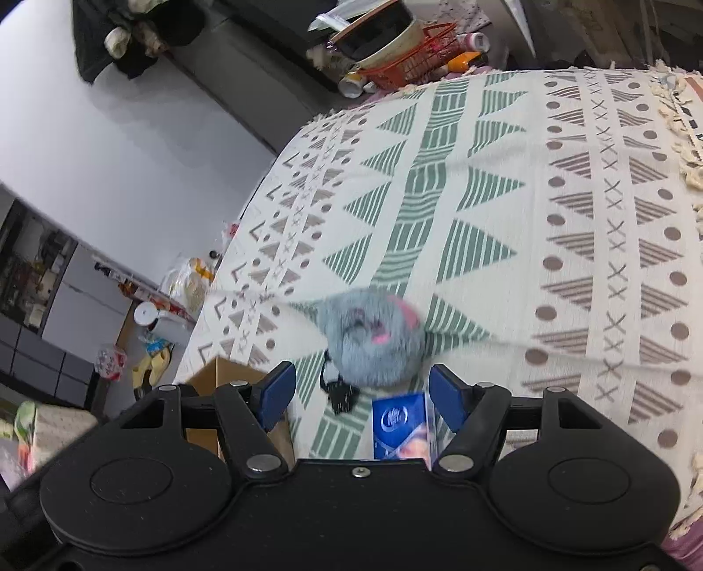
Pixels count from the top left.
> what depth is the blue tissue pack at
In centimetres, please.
23.7 cm
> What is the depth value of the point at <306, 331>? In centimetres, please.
37.9 cm
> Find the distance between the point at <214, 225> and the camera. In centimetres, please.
141.5 cm
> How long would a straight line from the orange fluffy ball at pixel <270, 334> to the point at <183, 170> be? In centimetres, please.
not visible
